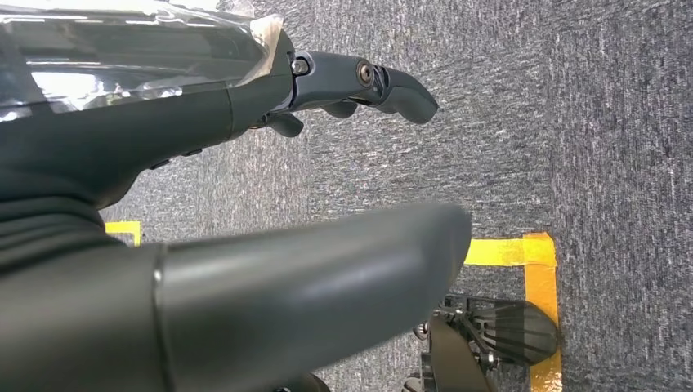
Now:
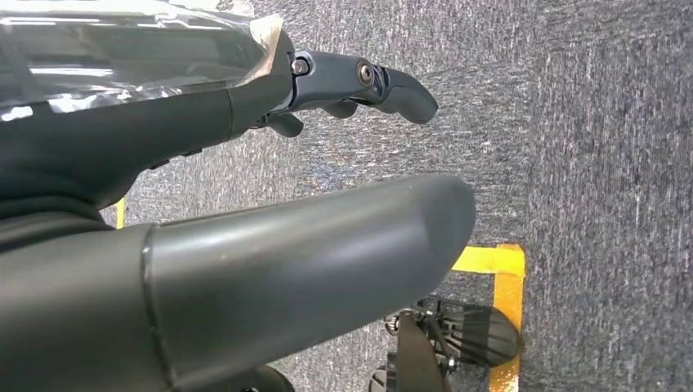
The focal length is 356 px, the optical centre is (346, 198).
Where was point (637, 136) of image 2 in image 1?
[663, 107]
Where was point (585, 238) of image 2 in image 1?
[618, 219]
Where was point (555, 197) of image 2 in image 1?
[580, 179]
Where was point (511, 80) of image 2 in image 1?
[521, 65]
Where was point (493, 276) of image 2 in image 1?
[522, 268]
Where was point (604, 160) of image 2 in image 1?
[629, 135]
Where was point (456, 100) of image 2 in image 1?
[465, 92]
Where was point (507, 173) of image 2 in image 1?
[527, 160]
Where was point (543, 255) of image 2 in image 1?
[573, 241]
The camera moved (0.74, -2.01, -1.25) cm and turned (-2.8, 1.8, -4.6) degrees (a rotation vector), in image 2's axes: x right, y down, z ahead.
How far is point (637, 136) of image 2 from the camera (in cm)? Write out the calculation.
Same point in image 1: (663, 107)
Lens distortion: small
Corrected for the turn = (663, 107) rotated by (2.8, -1.8, 4.6) degrees = (654, 116)
Shift in y = 116 - 136 = -20 px
Pixels from centre = 116 - 198 = -82 px
Depth = (focal length · move down - pixels from centre · move ahead) / shift = (356 · (-2.01) - (-82) · (-1.25)) / (-20) = (-715.56 - 102.5) / (-20) = -818.06 / (-20) = 40.9 cm
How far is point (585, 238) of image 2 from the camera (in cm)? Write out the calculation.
Same point in image 1: (618, 219)
Lens distortion: small
Corrected for the turn = (618, 219) rotated by (2.8, -1.8, 4.6) degrees = (598, 222)
Shift in y = 222 - 238 = -16 px
Pixels from centre = 222 - 198 = 24 px
Depth = (focal length · move down - pixels from centre · move ahead) / shift = (356 · (-2.01) - 24 · (-1.25)) / (-16) = (-715.56 - (-30)) / (-16) = -685.56 / (-16) = 42.8 cm
